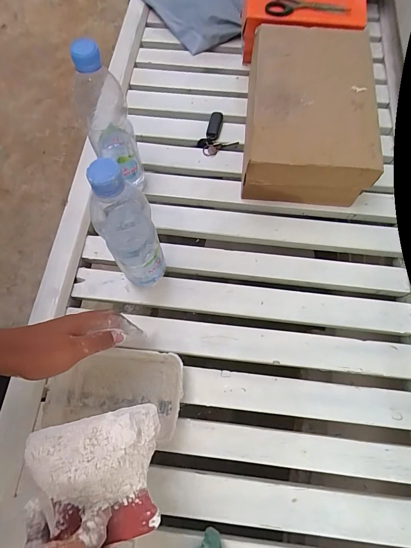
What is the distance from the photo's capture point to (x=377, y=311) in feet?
1.663

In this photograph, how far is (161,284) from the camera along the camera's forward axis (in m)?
0.521

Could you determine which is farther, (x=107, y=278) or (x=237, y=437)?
(x=107, y=278)

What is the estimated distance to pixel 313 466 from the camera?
425mm

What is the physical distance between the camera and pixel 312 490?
0.416 m

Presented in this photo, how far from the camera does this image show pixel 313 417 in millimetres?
450

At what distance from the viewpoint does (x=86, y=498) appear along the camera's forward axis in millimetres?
284

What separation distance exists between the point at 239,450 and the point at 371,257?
0.389 metres

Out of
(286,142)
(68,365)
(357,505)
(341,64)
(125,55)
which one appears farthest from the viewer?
(125,55)

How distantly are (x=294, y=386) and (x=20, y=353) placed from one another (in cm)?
35.2

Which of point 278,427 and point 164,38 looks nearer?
point 278,427

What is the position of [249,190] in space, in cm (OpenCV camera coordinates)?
(7.4, -14.1, 54.3)

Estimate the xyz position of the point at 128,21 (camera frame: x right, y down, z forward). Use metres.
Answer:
(-0.177, -0.581, 0.742)

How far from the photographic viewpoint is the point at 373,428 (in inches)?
17.56

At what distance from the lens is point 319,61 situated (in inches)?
21.58

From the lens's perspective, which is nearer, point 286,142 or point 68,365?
point 68,365

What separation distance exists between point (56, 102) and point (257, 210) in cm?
103.2

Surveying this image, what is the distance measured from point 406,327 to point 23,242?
1.020 metres

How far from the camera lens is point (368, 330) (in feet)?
1.620

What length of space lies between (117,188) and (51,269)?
276 mm

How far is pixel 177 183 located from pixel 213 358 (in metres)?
0.322

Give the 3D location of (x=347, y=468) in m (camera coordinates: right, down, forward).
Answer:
(0.188, 0.257, 0.425)

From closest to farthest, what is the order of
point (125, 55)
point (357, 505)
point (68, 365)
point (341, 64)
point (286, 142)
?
point (68, 365)
point (357, 505)
point (286, 142)
point (341, 64)
point (125, 55)
